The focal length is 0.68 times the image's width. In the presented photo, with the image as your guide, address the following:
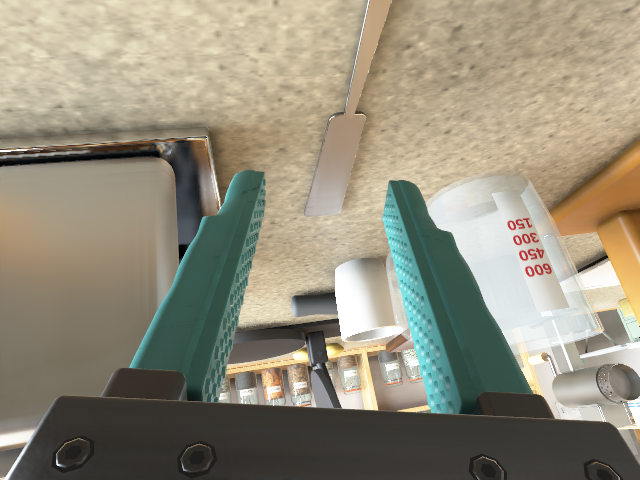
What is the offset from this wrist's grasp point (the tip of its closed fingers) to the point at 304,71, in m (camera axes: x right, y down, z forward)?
(-0.009, -0.062, 0.038)

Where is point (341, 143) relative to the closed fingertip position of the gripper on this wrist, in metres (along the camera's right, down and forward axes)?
(0.011, -0.040, 0.091)

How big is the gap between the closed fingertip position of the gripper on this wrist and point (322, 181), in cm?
13.0

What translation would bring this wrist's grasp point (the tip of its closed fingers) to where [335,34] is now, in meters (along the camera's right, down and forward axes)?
(0.005, -0.072, 0.021)

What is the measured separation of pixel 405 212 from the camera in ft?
0.462

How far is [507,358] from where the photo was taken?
8.7 cm

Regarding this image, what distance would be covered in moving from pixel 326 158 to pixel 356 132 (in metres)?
0.028

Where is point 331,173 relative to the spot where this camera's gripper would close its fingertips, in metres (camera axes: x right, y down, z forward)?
(0.006, -0.027, 0.120)

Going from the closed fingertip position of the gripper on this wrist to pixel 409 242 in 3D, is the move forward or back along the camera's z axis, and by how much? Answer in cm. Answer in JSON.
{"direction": "back", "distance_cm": 4.2}

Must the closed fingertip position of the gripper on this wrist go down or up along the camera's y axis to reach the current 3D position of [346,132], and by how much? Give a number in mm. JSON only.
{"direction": "up", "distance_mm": 44}

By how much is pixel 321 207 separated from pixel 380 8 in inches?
6.69

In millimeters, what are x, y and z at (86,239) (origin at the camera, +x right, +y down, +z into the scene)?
(-107, 0, 200)

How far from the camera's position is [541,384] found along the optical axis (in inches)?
91.51

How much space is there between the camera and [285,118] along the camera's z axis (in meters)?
0.233

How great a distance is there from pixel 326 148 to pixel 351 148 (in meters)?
0.016

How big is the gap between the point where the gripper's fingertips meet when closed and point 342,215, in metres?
0.189

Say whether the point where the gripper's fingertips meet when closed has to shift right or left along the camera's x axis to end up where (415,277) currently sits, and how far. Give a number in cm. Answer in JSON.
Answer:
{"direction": "right", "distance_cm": 2.3}

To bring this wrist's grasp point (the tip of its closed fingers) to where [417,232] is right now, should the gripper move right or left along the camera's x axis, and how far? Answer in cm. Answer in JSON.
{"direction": "right", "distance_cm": 2.7}

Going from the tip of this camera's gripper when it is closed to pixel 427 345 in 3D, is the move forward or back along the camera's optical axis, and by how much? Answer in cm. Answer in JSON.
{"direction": "back", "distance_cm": 6.8}

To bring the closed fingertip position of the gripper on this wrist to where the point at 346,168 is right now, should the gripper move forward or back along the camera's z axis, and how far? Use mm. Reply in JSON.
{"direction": "forward", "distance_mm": 118}
